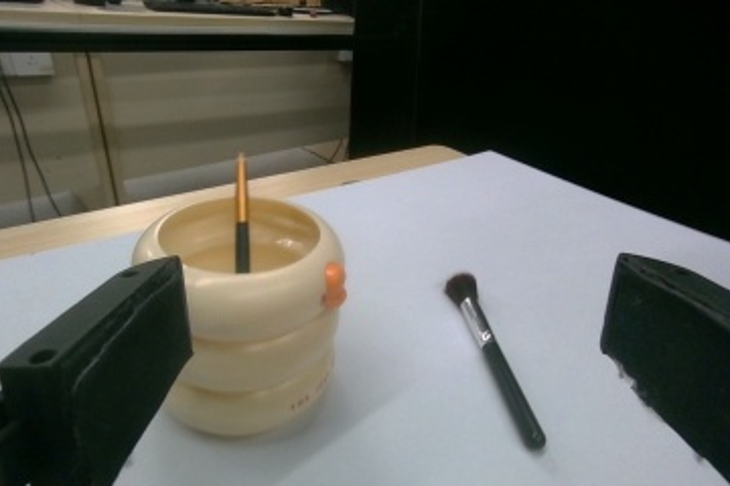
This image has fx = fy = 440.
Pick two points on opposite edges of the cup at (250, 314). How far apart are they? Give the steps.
True size ≈ 12.5 cm
Edge pixels: (225, 199), (275, 426)
Size in the image = √((275 − 225)² + (426 − 199)²) = 232 px
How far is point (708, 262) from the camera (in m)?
0.44
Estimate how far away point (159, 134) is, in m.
1.46
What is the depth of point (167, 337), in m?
0.08
